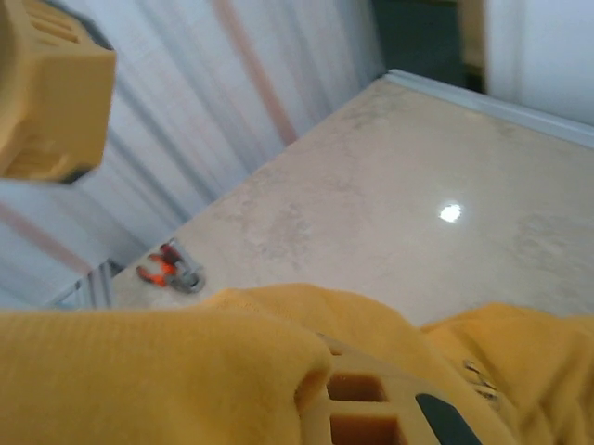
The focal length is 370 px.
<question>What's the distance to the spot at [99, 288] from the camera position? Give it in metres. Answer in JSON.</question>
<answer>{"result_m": 0.719}</answer>
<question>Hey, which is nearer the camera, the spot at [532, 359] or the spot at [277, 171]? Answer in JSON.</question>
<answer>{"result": "spot at [532, 359]"}</answer>
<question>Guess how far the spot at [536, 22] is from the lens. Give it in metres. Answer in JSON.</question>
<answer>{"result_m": 0.549}</answer>
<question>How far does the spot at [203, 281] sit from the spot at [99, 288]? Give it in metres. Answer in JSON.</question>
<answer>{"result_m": 0.257}</answer>
